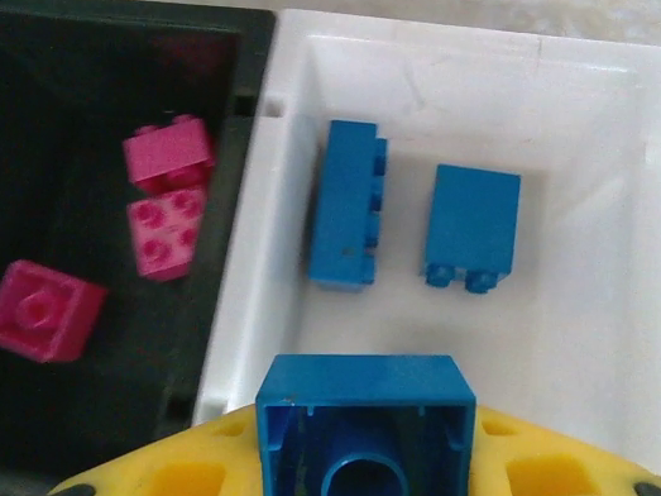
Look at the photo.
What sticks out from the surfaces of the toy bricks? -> Round studs
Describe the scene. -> A yellow gripper holds a toy brick near the edge of a white container, which has two more blue bricks inside. Next to it is a black container with three pink bricks in it.
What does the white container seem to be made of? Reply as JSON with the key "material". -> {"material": "plastic"}
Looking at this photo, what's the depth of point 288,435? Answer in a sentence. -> It's 3.0 inches away.
